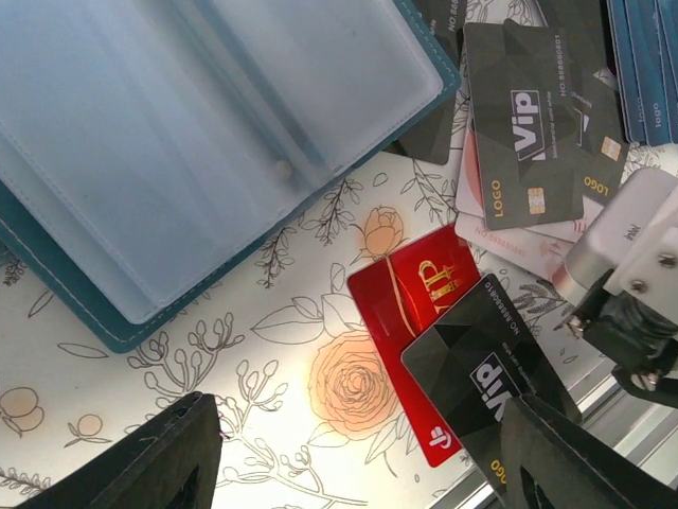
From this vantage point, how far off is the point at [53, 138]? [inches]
~5 inches.
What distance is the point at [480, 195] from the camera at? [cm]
~19 centimetres.
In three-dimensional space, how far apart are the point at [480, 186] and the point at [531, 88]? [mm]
~51 millimetres.
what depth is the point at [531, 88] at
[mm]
~194 millimetres.
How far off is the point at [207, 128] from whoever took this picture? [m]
~0.14 metres.
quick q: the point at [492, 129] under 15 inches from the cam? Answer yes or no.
Yes.
